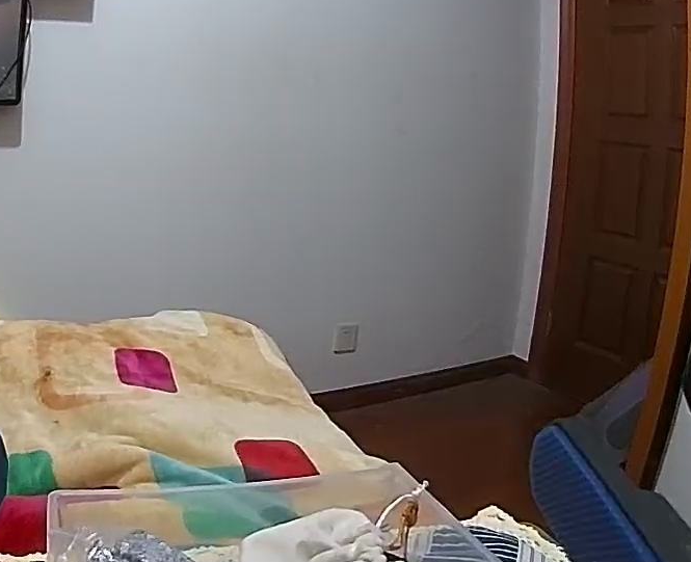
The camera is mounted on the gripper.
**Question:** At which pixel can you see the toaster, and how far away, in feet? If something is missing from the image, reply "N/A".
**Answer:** N/A

